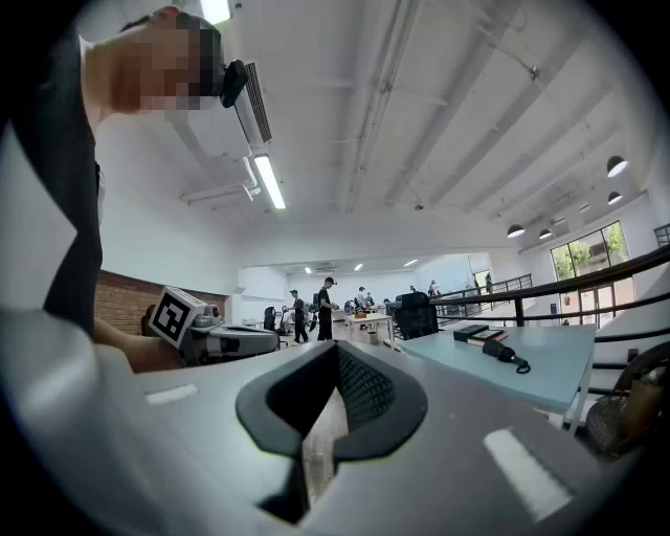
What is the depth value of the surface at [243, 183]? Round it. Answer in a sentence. The surface at [243, 183] is at a depth of 1.84 m.
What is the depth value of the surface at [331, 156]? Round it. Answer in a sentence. The surface at [331, 156] is at a depth of 2.41 m.
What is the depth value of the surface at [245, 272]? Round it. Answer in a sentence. The surface at [245, 272] is at a depth of 3.71 m.
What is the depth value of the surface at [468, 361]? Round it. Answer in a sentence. The surface at [468, 361] is at a depth of 0.59 m.
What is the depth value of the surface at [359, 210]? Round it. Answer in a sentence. The surface at [359, 210] is at a depth of 4.10 m.
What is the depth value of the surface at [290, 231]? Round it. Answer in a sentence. The surface at [290, 231] is at a depth of 3.81 m.
